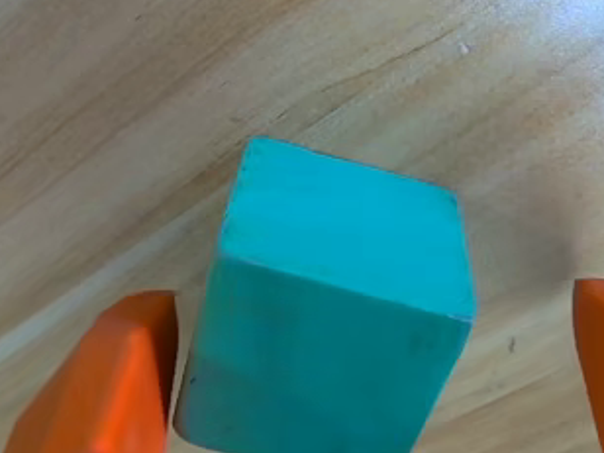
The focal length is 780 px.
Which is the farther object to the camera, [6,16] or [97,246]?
[97,246]

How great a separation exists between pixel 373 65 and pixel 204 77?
0.098ft

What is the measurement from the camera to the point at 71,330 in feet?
0.565

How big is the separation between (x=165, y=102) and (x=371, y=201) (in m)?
0.042

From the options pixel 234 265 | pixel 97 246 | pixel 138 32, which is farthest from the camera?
pixel 97 246

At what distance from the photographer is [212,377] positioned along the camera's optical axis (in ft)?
0.398

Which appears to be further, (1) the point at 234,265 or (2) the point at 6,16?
(2) the point at 6,16

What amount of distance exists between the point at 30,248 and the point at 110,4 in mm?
56

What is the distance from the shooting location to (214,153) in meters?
0.147

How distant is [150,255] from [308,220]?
0.050 m

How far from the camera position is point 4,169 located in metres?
0.152

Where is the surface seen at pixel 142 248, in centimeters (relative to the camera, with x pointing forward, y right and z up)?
(15.9, -3.3, -0.5)

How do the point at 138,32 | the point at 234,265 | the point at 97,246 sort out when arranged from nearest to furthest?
the point at 234,265
the point at 138,32
the point at 97,246

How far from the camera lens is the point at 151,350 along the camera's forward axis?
0.125 metres

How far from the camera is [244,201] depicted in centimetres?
12.2

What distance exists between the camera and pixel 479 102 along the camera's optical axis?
0.451 feet

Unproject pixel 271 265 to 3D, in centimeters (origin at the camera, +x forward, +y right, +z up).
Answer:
(11.0, -0.4, -0.6)

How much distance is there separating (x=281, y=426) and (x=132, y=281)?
0.178ft

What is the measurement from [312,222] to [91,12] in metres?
0.053

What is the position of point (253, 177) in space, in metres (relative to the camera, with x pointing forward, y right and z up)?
(0.130, -0.008, 0.008)

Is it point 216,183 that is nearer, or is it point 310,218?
point 310,218

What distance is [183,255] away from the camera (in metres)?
0.159

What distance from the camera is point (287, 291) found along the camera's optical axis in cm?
11.2
